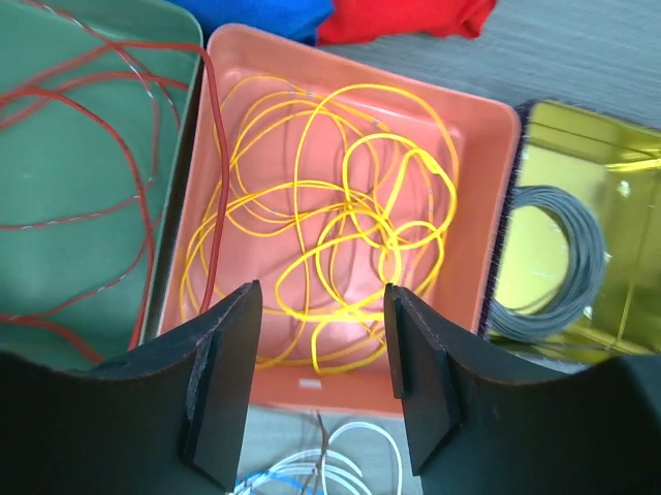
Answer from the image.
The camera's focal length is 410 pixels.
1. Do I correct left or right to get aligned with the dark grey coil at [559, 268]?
right
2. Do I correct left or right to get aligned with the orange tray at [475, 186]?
right
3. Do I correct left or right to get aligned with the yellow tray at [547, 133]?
right
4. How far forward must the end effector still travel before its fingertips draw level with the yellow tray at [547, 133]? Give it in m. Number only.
0.179
